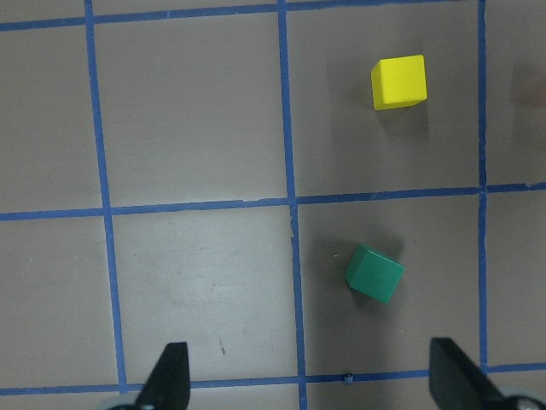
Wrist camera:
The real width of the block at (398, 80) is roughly 5.9 cm.
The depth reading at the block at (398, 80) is 44.1 cm.
